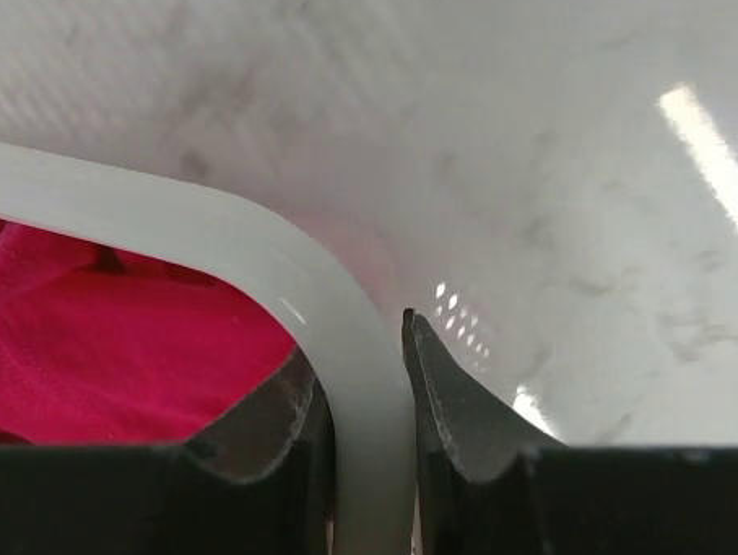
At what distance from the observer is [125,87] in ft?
0.746

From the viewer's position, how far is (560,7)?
0.171m

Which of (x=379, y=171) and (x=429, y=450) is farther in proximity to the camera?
(x=379, y=171)

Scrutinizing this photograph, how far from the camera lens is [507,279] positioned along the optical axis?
20.5 centimetres

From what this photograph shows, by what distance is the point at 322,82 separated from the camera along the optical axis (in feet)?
0.663

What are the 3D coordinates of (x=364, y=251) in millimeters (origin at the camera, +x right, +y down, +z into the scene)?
(-1, -9, 219)

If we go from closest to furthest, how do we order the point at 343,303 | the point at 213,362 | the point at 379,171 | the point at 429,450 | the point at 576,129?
the point at 429,450 → the point at 343,303 → the point at 213,362 → the point at 576,129 → the point at 379,171

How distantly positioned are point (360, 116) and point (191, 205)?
0.107m

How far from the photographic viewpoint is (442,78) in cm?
18.9

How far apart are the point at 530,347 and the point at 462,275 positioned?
33 millimetres

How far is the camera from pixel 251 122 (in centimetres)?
21.6

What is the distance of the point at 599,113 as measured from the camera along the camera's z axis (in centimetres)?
17.8

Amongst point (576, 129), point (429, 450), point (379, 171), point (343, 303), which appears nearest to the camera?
point (429, 450)

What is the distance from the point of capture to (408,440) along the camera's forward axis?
10.6cm

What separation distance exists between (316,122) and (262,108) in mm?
20

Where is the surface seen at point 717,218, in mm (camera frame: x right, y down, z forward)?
(100, -17, 178)

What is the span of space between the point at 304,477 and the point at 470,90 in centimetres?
15.1

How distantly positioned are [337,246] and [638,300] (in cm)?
9.9

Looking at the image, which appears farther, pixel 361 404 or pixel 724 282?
pixel 724 282

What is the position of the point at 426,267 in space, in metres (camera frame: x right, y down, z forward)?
(0.019, -0.003, 0.213)

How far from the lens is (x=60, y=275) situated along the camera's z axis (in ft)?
0.517

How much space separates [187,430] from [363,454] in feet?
0.229

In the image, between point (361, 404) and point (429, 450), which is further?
point (361, 404)
